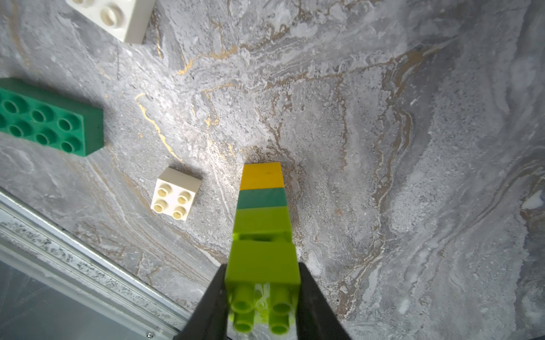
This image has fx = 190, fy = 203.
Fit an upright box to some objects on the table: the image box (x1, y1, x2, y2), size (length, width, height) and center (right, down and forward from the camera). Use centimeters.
1. white toy brick: [151, 167, 202, 221], [3.4, 3.1, 2.2], [-8.2, 1.8, 16.2] cm

